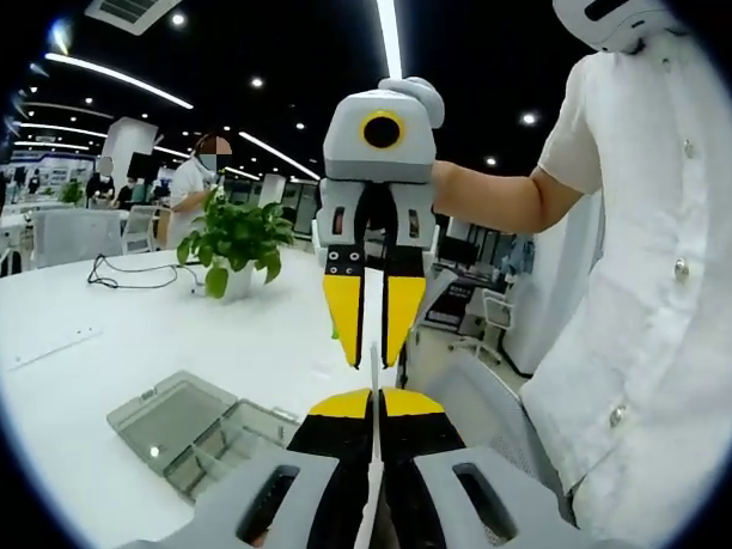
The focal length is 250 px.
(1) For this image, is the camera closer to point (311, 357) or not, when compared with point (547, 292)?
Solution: yes
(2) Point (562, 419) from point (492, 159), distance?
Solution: about 180.8in
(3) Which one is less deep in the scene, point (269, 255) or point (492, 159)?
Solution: point (269, 255)
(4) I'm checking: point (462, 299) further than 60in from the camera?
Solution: yes
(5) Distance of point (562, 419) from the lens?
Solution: about 4.4in
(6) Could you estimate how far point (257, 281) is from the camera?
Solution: about 35.2in
